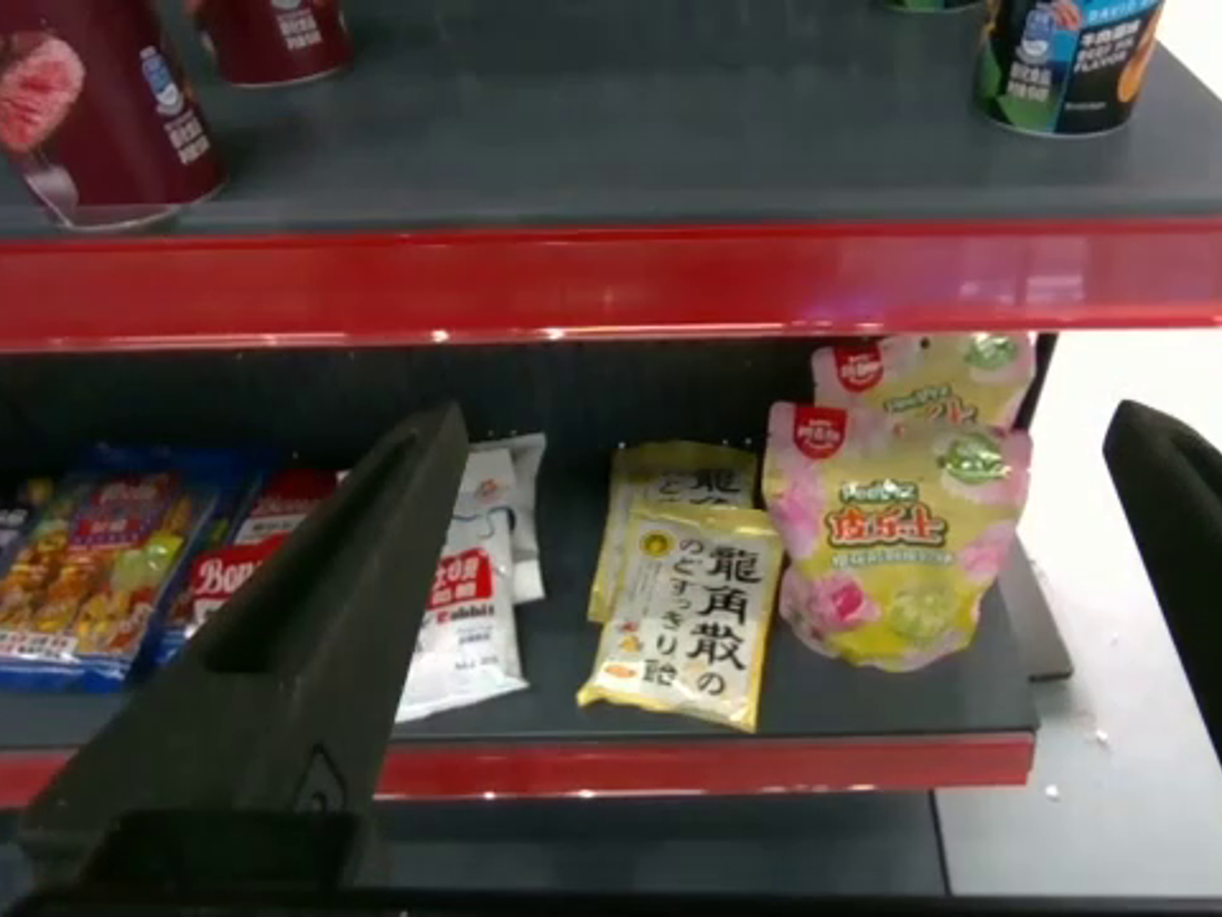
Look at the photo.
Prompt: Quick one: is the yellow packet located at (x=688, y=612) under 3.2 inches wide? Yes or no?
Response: no

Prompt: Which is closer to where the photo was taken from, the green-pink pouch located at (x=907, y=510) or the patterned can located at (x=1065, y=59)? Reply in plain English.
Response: Out of the green-pink pouch located at (x=907, y=510) and the patterned can located at (x=1065, y=59), closest to the camera is the patterned can.

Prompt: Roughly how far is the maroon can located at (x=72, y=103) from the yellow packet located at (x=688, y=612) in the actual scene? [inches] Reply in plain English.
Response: The straight-line distance between the maroon can located at (x=72, y=103) and the yellow packet located at (x=688, y=612) is 19.0 inches.

